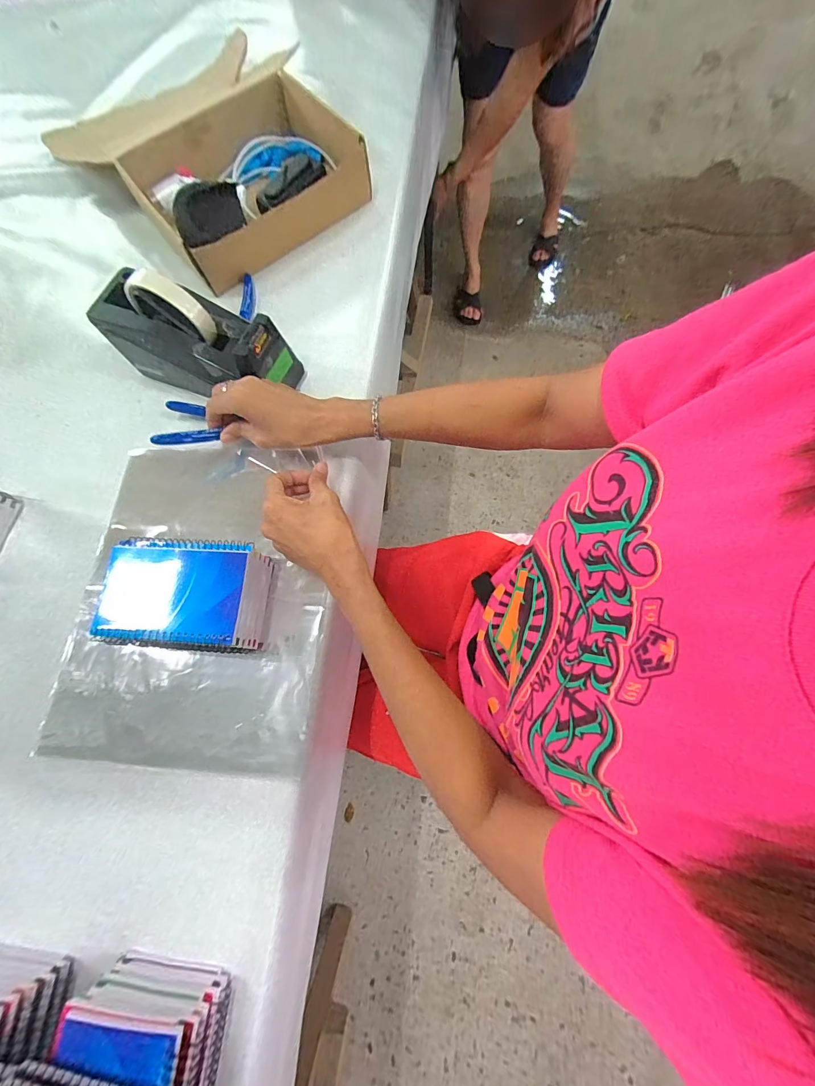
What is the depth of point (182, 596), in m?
0.349
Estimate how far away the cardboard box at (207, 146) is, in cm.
54.7
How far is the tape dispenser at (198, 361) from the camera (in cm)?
44.2
